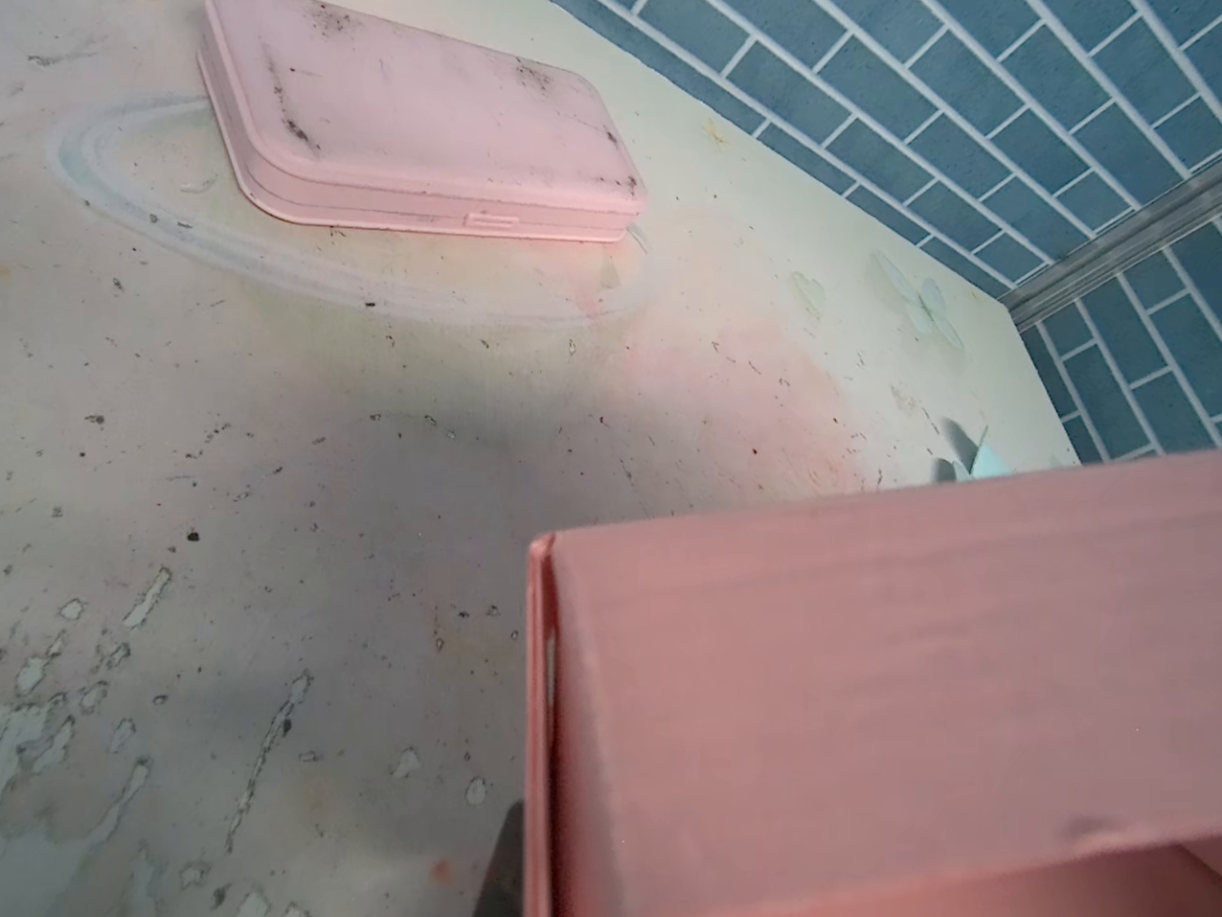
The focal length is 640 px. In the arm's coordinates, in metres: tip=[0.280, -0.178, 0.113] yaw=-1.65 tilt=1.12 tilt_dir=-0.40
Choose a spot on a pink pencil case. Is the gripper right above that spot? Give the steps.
Pink pencil case: pixel (383, 125)
Going straight down, the gripper lands at: (548, 830)
Gap right in the picture: about -0.030 m
Gap up in the picture: about 0.233 m
Picture right, in the arm's axes = (cos(yaw), sin(yaw)) = (cos(-1.65), sin(-1.65)) = (-0.079, -0.997)
Picture up, in the arm's axes = (-sin(yaw), cos(yaw)) = (0.997, -0.079)
Move = gap right * picture right + gap up * picture up = -0.030 * (-0.079, -0.997) + 0.233 * (0.997, -0.079) = (0.235, 0.012) m
Goal = tip + move = (0.280, -0.178) + (0.235, 0.012) = (0.515, -0.166) m
Length of the move = sqrt(0.235^2 + 0.012^2) = 0.235 m
Lined up (within 0.02 m)? 0.235 >= 0.02, so no
